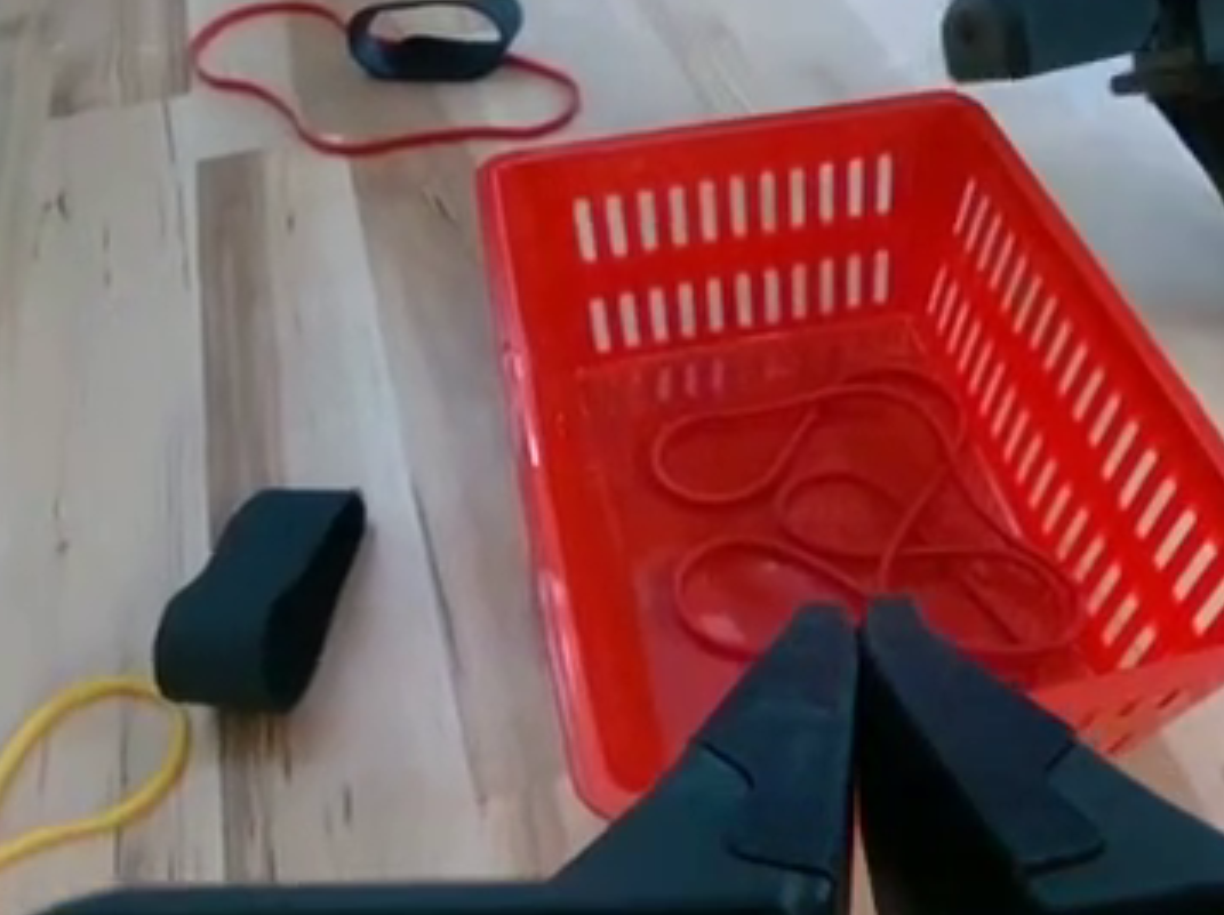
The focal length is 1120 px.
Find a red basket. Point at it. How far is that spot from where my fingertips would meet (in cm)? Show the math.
Where the fingertips would meet: pixel (869, 652), depth: about 10.9 cm
Red basket: pixel (824, 340), depth: about 27.8 cm
Ahead = object depth - fingertip depth = 27.8 - 10.9 = 16.9 cm
Right of the fingertips: about 0.5 cm
Down from the fingertips: about -4.9 cm
Total distance = sqrt(ahead^2 + right^2 + down^2) = sqrt(16.9^2 + 0.5^2 + (-4.9)^2) = 17.6 cm
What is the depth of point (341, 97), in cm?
35.7
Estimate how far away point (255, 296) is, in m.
0.294
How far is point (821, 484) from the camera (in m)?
0.250
